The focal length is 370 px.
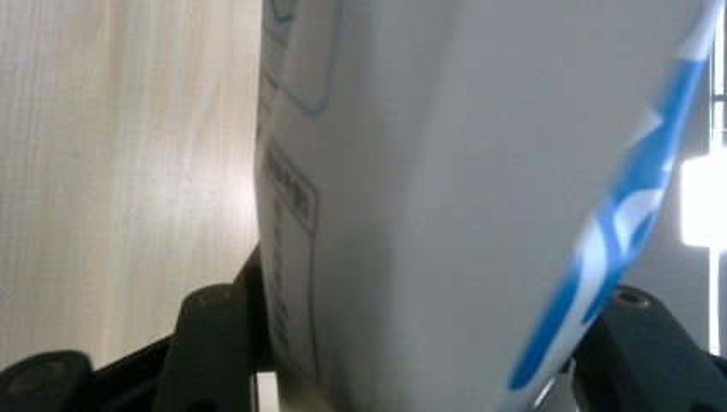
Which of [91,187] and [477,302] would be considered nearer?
[477,302]

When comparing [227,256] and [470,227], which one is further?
[227,256]

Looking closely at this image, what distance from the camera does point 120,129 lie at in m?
0.156

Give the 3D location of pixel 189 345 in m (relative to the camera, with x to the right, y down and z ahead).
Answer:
(-0.030, 0.024, 0.065)

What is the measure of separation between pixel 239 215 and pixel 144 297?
91 mm

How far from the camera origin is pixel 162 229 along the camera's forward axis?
0.593 feet

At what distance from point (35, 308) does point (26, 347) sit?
0.041 feet

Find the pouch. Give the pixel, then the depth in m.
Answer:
[446,196], 0.049 m

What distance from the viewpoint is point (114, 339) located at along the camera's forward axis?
0.154m

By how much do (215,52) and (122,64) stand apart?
0.075m

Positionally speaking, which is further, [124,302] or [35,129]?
[124,302]

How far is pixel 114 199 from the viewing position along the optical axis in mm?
153

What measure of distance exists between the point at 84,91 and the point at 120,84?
0.060 ft

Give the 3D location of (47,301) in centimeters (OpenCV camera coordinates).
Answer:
(-10.9, 3.3, 12.7)

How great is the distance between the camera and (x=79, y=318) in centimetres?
13.9

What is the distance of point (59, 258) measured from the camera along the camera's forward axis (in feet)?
0.430

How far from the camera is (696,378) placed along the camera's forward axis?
0.057m

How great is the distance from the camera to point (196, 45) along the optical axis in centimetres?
20.5
